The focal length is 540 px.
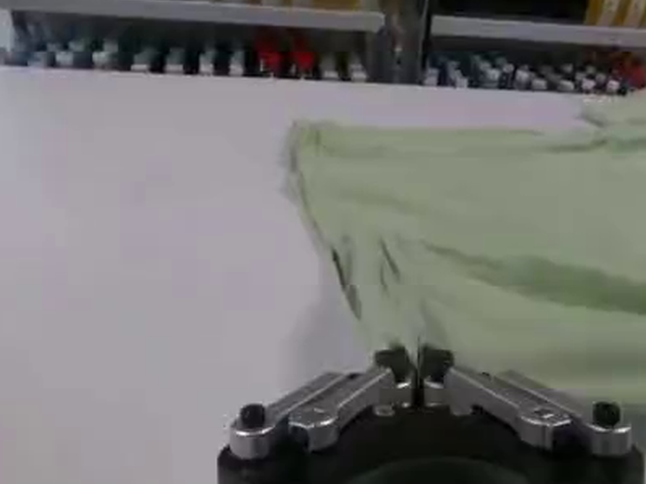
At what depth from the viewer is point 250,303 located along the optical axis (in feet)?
0.935

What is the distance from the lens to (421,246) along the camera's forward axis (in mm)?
317

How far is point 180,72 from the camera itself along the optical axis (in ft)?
4.082

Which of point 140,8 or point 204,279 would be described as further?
point 140,8

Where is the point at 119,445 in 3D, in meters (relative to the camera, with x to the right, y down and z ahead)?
(-0.077, 0.078, 0.215)

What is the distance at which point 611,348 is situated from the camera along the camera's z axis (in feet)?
0.778

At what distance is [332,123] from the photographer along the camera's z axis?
485 mm

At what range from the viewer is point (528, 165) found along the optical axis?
1.368 feet

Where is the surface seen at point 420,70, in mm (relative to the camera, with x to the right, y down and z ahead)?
(236, -415, 1264)

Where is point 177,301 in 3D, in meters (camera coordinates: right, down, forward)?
(-0.073, 0.030, 0.283)

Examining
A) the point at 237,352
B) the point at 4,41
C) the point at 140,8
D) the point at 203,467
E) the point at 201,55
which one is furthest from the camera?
the point at 4,41

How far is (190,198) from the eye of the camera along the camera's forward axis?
367 mm

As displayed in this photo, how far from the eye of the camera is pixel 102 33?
1.375m

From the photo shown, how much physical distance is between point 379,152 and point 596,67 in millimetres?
1375

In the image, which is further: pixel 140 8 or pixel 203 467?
pixel 140 8

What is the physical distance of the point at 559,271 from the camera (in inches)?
11.53

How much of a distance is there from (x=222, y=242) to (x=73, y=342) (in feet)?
0.329

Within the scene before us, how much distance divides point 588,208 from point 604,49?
1.400m

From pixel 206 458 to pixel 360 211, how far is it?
18.1 centimetres

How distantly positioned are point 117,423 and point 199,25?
134.8cm

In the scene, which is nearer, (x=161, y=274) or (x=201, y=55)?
(x=161, y=274)

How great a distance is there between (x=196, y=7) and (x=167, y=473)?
1.135 m

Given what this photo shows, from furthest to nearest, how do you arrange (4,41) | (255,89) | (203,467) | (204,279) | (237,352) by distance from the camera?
(4,41)
(255,89)
(204,279)
(237,352)
(203,467)
